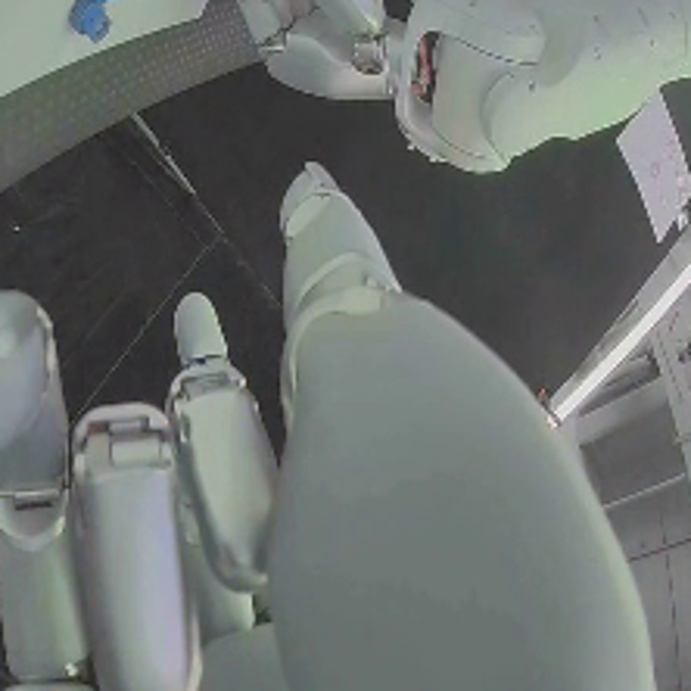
<question>Kindly provide the distance between the surface at x=38, y=29 and the surface at x=676, y=602. I need it in mm. Roughly is fine. Just the number.</question>
<answer>3343</answer>
<question>How much is the distance from the surface at x=194, y=98 to the surface at x=94, y=91? I need it in mm. Roughly is fine. Just the number.</question>
<answer>707</answer>
<question>For this photo, is the surface at x=54, y=287 or the surface at x=38, y=29 closer to the camera?</question>
<answer>surface at x=38, y=29</answer>
